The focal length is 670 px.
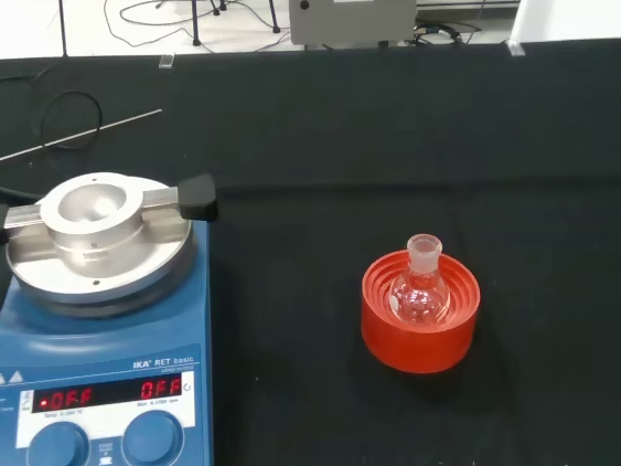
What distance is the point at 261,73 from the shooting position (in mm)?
930

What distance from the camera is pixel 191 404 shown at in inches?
18.57

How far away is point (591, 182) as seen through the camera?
727 millimetres

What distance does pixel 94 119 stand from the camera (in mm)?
846

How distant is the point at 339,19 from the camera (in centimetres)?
226.3

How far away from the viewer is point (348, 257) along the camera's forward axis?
0.645m

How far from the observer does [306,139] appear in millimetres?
803

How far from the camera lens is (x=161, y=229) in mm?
538

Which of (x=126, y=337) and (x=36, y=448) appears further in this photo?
(x=126, y=337)

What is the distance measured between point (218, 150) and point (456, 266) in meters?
0.346

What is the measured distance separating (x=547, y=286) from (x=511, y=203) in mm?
120

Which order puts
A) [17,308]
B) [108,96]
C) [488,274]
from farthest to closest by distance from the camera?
[108,96], [488,274], [17,308]

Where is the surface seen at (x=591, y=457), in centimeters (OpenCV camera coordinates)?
(20.0, 16.0, 48.3)

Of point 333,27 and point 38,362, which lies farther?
point 333,27

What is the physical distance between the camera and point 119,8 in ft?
9.499

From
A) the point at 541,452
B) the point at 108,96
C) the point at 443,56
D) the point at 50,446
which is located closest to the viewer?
the point at 50,446

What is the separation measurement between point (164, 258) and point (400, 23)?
1953mm

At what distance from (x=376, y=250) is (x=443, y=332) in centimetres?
15.7

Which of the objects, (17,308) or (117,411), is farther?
(17,308)

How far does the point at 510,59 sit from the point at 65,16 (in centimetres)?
238.5

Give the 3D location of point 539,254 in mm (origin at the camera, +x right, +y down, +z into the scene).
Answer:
(218, 21, 643)

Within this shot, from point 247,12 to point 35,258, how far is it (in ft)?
8.238

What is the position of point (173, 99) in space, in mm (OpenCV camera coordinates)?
(-178, -173, 880)
